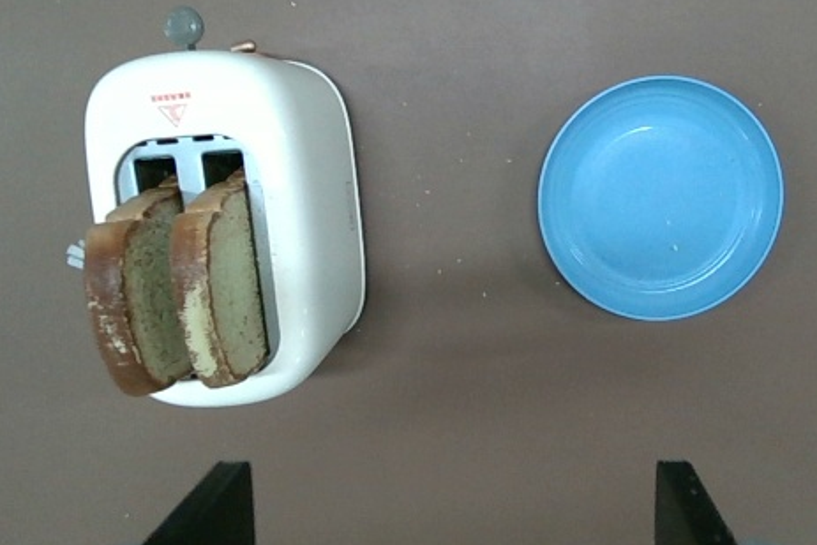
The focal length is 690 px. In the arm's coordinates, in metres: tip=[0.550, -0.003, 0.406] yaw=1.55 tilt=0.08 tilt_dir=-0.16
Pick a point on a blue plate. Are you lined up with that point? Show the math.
Blue plate: pixel (660, 193)
Where the gripper would land: (493, 209)
Gap right in the image: about 0.139 m
Gap up in the image: about 0.012 m
Image right, in the arm's axes = (cos(yaw), sin(yaw)) = (cos(1.55), sin(1.55)) = (0.021, 1.000)
Image up, in the arm's axes = (-sin(yaw), cos(yaw)) = (-1.000, 0.021)
Move = gap right * image right + gap up * image up = 0.139 * (0.021, 1.000) + 0.012 * (-1.000, 0.021) = (-0.009, 0.139) m
New position = tip + move = (0.550, -0.003) + (-0.009, 0.139) = (0.541, 0.136) m
Distance to move = sqrt((-0.009)^2 + 0.139^2) = 0.139 m
Lined up (within 0.02 m)? 0.139 >= 0.02, so no
